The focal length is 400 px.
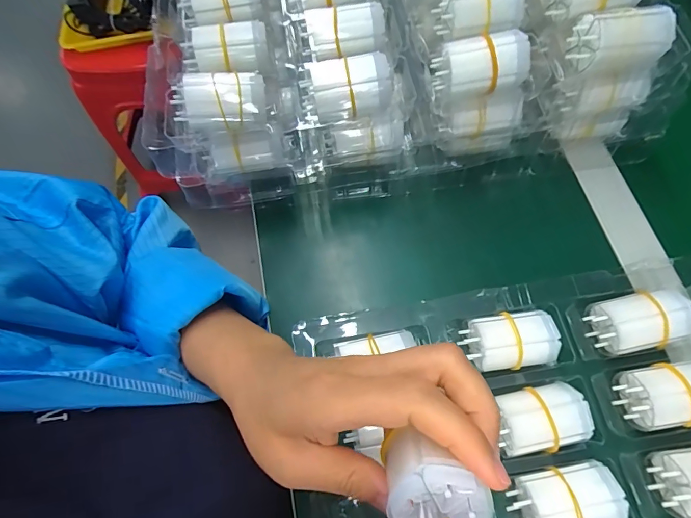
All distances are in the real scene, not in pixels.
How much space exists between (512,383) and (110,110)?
0.860m

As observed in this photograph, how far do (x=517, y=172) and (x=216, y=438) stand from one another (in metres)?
0.323

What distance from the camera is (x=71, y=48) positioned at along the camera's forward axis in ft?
2.308

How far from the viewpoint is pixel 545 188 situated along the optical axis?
36.7 centimetres

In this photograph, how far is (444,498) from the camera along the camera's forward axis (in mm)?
145

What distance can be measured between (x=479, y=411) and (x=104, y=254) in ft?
0.729

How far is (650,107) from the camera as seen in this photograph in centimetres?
31.8

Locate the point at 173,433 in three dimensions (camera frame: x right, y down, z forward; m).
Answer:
(-0.097, 0.098, 0.226)

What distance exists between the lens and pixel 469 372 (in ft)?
0.547

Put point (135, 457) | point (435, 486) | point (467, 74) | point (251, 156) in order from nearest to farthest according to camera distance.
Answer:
point (435, 486), point (135, 457), point (467, 74), point (251, 156)

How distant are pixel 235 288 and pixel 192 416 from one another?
0.083m

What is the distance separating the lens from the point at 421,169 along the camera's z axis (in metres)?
0.337

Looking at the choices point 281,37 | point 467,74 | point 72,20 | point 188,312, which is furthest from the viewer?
point 72,20

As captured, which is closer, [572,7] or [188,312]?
[188,312]

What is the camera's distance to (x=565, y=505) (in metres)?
0.241

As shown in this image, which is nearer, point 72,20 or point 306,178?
point 306,178

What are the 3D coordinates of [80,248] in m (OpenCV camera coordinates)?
(-0.157, -0.006, 0.238)

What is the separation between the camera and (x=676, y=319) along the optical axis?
0.277 meters

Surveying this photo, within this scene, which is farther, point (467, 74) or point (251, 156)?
point (251, 156)

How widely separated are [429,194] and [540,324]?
0.479ft

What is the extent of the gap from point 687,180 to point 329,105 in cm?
33.7

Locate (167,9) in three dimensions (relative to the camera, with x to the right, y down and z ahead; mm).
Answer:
(-146, -205, 330)

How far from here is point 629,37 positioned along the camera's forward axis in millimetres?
274
